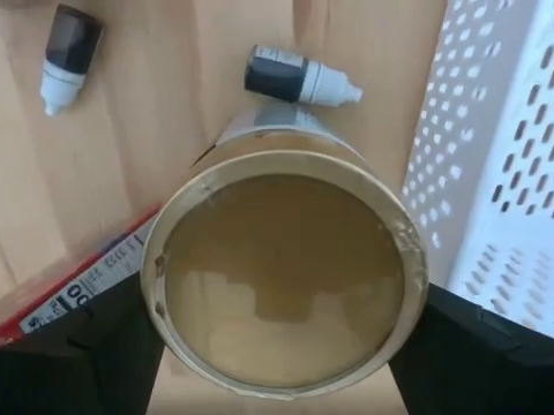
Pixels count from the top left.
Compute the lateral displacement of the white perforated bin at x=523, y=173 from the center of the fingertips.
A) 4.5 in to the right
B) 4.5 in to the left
A
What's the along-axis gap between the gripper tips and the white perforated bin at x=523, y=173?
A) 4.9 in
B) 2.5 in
B
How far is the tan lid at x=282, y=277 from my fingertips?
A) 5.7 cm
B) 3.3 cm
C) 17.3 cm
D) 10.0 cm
B
